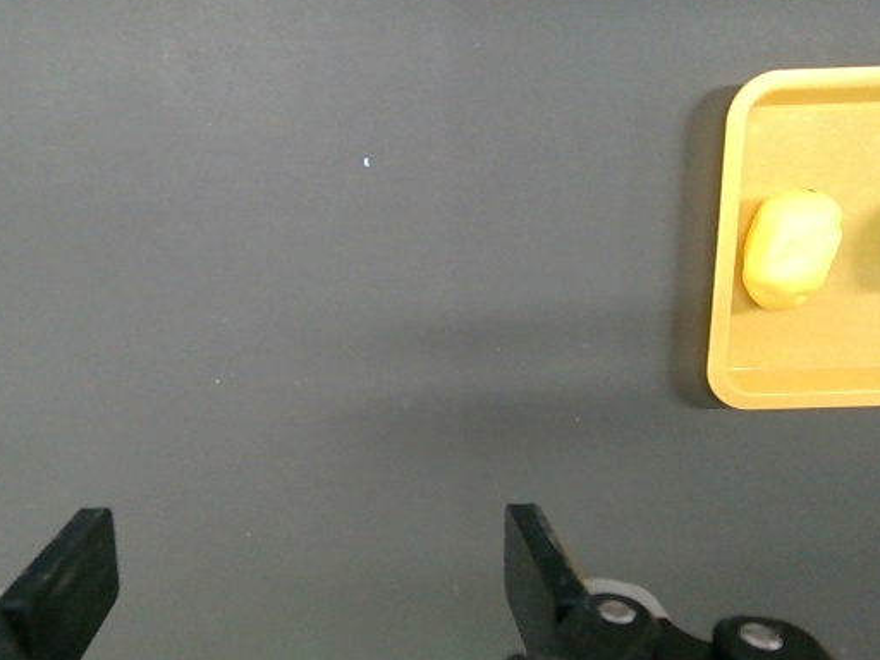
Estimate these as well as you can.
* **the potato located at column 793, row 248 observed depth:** 491 millimeters
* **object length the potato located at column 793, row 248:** 89 millimeters
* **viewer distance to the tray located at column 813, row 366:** 557 millimeters
